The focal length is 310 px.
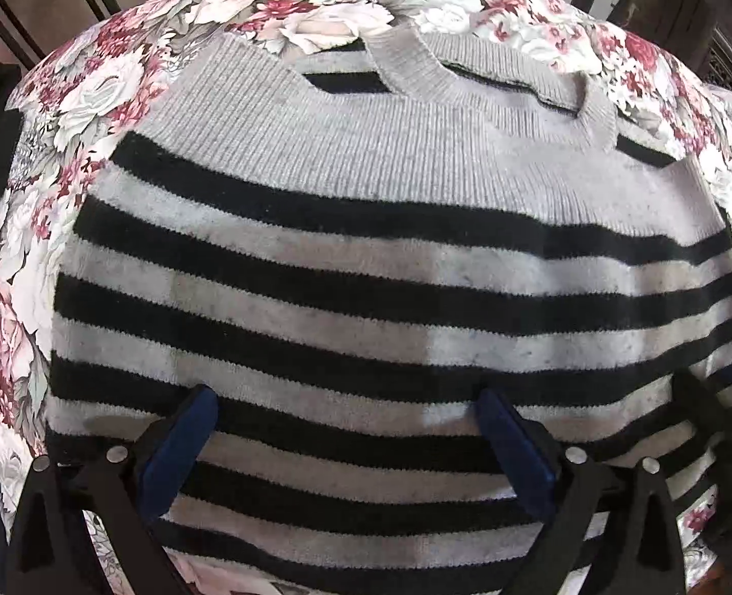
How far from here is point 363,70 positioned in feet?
0.411

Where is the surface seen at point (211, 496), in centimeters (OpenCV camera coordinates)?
(-6.0, 8.0, 9.4)

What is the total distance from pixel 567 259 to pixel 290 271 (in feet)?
0.373

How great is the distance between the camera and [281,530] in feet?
0.310

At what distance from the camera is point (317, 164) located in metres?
0.119

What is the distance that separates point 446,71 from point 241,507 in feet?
0.723

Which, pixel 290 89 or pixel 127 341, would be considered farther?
pixel 290 89

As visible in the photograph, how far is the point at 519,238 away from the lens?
0.377 feet

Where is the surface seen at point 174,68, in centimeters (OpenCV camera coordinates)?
(-12.7, -15.9, 14.0)

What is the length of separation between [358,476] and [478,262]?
9.3 centimetres

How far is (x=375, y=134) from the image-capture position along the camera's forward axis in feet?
0.398

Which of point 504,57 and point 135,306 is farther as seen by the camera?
point 504,57

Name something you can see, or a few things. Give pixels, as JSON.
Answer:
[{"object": "floral cloth", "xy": [89, 99]}]

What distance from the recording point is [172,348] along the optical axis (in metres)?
0.101

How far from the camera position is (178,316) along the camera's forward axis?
0.337 feet

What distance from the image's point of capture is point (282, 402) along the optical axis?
107mm

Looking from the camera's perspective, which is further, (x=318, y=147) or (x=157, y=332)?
(x=318, y=147)

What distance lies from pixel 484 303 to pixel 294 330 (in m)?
0.071
